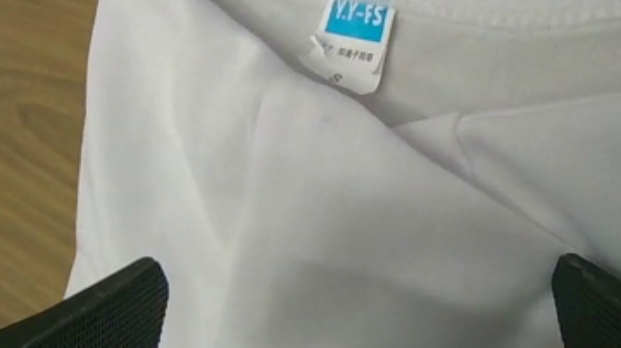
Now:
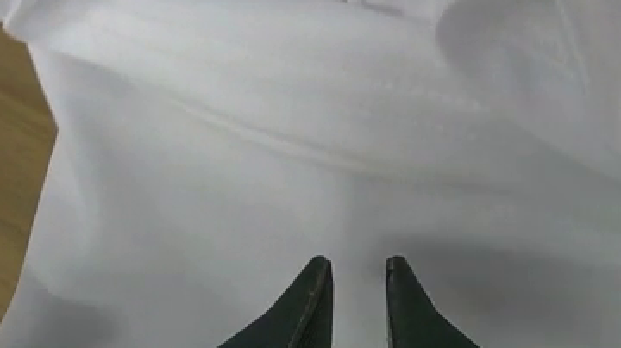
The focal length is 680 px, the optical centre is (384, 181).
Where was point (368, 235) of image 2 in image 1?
out of view
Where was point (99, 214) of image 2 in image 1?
out of view
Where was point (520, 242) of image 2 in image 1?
out of view
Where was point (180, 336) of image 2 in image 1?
out of view
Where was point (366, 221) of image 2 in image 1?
out of view
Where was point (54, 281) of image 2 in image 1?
out of view
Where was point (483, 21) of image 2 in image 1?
out of view
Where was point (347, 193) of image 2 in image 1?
out of view
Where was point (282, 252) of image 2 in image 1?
out of view
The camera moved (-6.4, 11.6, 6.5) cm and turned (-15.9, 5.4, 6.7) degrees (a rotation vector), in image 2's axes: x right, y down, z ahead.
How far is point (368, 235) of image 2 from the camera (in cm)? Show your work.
Match in image 1: out of view, so can't triangulate
Estimated depth ≈ 17.6 cm
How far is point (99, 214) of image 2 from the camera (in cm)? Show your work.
Match in image 1: out of view, so can't triangulate
Estimated depth ≈ 21.6 cm
